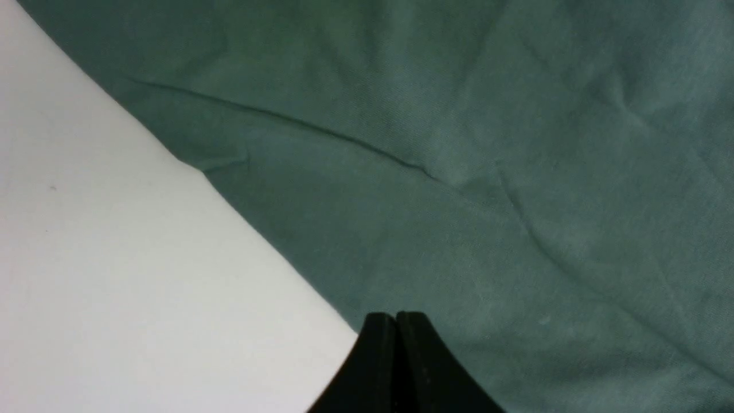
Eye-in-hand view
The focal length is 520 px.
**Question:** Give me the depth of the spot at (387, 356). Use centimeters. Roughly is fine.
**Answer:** Approx. 9cm.

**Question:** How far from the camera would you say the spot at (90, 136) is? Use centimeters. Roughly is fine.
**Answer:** Approx. 26cm.

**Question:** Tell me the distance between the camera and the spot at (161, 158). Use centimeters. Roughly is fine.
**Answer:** Approx. 25cm.

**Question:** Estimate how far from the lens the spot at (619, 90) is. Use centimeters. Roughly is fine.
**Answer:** Approx. 19cm.

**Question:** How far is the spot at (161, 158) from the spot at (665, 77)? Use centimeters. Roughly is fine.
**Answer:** Approx. 22cm.

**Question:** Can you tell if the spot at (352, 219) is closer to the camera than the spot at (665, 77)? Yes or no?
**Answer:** No.

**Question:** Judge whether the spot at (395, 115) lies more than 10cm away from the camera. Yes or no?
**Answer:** Yes.

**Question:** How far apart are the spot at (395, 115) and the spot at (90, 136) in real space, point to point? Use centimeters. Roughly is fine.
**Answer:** Approx. 16cm.

